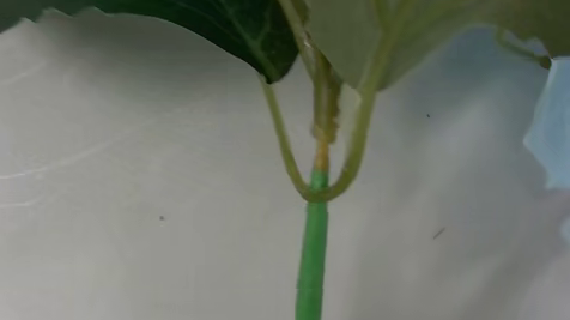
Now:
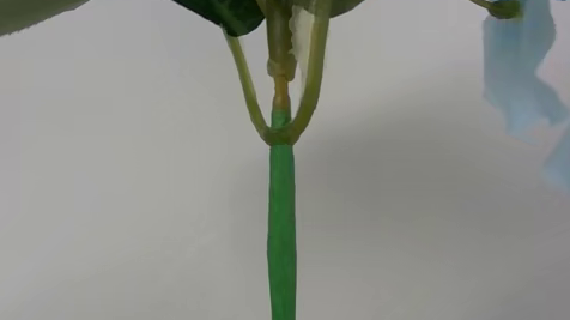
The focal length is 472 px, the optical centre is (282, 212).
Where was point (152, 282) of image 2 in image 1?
out of view
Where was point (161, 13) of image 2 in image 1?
out of view
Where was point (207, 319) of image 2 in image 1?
out of view
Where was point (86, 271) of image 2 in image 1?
out of view
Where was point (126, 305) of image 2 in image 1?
out of view
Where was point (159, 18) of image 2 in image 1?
out of view
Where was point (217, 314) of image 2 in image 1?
out of view
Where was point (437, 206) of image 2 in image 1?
out of view
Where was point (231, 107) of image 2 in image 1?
out of view
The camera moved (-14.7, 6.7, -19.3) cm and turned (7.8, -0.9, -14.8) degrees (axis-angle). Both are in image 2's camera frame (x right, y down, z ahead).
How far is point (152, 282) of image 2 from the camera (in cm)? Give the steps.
Match in image 1: out of view, so can't triangulate
Depth by eye ≈ 30.2 cm
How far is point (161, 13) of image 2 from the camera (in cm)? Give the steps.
Match in image 1: out of view, so can't triangulate
Depth by eye ≈ 30.9 cm
